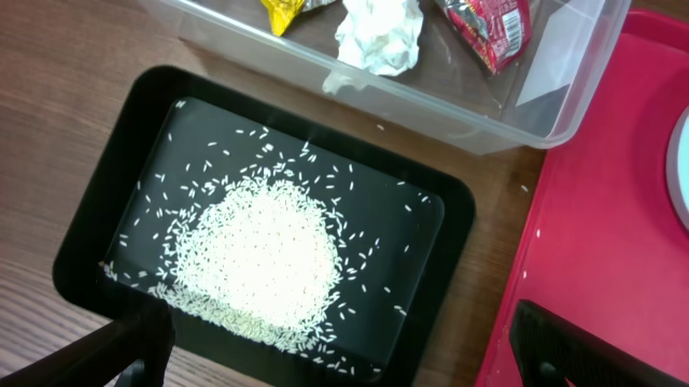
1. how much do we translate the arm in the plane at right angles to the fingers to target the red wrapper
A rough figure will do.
Just 4 in to the right and 3 in up.
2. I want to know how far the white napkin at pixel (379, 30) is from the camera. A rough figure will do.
Roughly 10 in.
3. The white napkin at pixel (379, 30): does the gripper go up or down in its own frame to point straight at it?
In the gripper frame, the vertical direction toward the white napkin at pixel (379, 30) is up.
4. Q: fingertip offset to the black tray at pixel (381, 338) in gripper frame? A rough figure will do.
Approximately 1 in to the right, 6 in down and 5 in forward.
